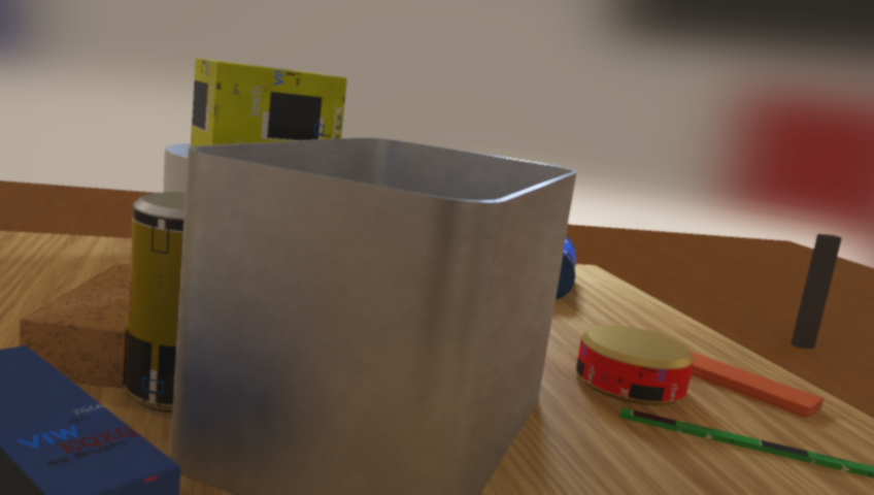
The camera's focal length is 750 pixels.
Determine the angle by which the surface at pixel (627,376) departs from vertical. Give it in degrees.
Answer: 0 deg
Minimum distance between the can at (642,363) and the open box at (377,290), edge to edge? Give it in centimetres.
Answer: 4.6 cm
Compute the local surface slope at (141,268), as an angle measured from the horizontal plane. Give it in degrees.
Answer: 90 deg
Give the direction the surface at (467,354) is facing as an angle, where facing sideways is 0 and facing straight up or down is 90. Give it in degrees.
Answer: 0 deg
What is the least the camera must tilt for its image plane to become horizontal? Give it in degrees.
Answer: 78 deg
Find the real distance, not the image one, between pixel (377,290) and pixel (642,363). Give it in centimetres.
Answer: 28.4 cm
